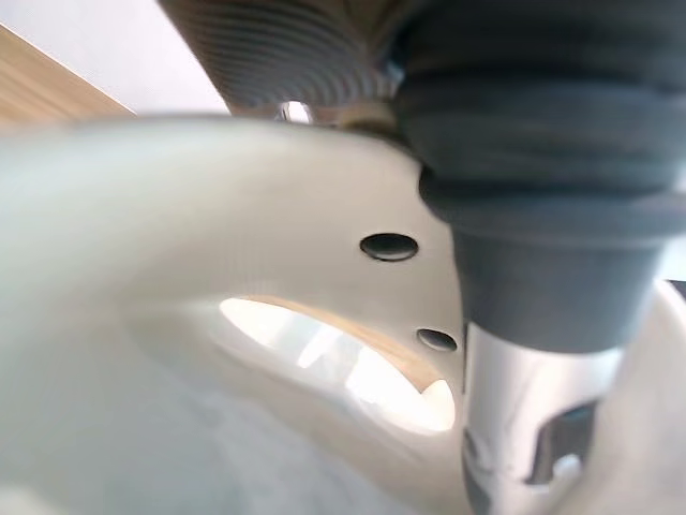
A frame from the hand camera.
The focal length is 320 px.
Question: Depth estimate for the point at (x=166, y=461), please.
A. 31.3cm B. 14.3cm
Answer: B. 14.3cm

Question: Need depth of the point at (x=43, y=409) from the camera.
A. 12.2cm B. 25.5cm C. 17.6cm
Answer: A. 12.2cm

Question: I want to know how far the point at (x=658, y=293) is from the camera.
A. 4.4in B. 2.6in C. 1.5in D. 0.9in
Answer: A. 4.4in

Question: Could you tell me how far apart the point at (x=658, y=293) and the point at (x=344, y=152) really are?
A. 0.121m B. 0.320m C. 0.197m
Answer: A. 0.121m

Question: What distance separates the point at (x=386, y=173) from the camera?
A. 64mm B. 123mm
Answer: A. 64mm

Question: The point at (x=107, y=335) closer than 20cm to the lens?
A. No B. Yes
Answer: B. Yes

